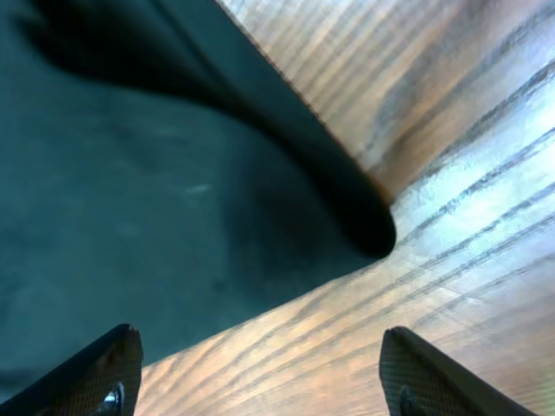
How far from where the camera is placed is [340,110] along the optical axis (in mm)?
98

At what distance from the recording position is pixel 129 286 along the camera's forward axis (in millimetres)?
180

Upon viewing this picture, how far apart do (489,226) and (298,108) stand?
60 mm

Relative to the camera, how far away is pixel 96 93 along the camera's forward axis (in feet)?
0.374

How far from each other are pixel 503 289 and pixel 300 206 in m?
0.065

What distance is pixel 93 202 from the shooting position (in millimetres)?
146

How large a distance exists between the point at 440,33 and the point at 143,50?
72 mm

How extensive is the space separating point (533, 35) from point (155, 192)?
0.111 meters

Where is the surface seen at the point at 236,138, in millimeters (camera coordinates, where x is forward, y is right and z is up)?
(110, -12, 20)

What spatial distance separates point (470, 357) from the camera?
14.2 centimetres

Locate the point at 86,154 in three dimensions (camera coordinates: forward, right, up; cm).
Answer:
(13.0, -6.5, 1.8)

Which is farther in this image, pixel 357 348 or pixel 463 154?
pixel 357 348

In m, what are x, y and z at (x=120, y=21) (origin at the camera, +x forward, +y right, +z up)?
(0.098, -0.041, 0.048)

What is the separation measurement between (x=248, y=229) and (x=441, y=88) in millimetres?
72

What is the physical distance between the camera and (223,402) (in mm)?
228

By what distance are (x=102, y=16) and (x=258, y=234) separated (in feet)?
0.255

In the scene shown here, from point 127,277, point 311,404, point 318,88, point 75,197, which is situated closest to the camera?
point 318,88

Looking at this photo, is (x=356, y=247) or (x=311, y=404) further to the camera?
(x=311, y=404)

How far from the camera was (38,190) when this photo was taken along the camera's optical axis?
152mm

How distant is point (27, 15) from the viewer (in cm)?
10.3

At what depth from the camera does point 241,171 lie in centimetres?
11.6

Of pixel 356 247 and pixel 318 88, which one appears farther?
pixel 356 247

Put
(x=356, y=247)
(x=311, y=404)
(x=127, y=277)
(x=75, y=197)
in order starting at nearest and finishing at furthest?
1. (x=356, y=247)
2. (x=75, y=197)
3. (x=127, y=277)
4. (x=311, y=404)
